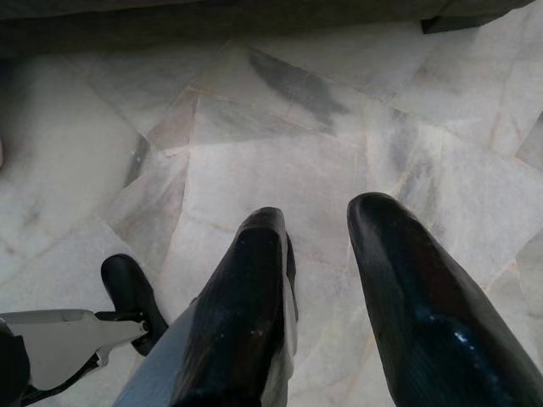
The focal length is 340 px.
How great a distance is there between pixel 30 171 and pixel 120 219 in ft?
0.640

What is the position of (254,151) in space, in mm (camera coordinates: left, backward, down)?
(31, -660, -92)

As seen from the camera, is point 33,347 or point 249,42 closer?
point 33,347

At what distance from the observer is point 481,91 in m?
0.679

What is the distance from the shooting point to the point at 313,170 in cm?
66.1

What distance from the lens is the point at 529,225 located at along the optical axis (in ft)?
2.209

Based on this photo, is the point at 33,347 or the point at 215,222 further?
the point at 215,222

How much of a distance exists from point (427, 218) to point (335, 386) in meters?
0.367

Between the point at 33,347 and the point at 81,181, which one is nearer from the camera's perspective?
the point at 33,347

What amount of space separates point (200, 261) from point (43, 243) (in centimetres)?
30.0

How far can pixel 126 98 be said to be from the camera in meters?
0.661

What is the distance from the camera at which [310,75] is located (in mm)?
667

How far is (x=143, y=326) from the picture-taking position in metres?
0.612

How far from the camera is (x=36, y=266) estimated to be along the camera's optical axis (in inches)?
25.44

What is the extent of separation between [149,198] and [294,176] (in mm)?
281

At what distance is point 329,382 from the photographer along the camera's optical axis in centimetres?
64.4

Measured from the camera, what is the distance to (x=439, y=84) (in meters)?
0.676

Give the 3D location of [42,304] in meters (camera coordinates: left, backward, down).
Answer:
(0.433, -0.645, 0.202)

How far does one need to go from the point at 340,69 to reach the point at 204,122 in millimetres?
287

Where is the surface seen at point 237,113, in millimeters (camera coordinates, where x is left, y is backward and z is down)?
(64, -662, -166)

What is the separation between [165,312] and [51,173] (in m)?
0.345
